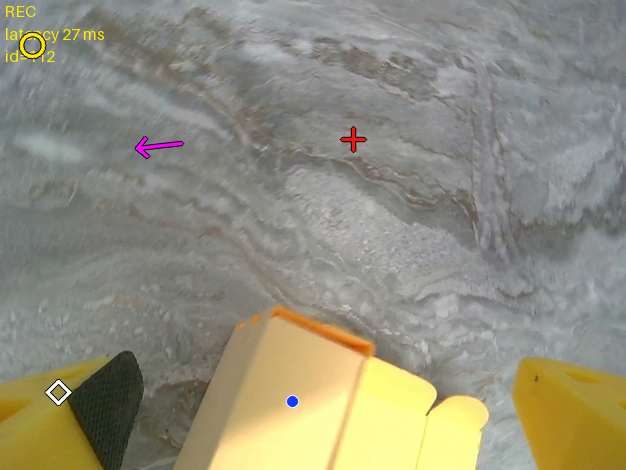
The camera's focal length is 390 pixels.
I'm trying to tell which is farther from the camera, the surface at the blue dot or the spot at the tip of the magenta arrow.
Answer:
That would be the spot at the tip of the magenta arrow.
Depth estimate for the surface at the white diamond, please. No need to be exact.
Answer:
About 7 centimeters from the camera.
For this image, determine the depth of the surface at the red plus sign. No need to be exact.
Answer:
Roughly 29 centimeters.
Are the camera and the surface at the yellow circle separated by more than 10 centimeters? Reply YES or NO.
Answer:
YES
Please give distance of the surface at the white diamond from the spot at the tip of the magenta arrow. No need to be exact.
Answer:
19 centimeters
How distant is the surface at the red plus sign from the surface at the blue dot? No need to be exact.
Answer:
Close to 21 centimeters.
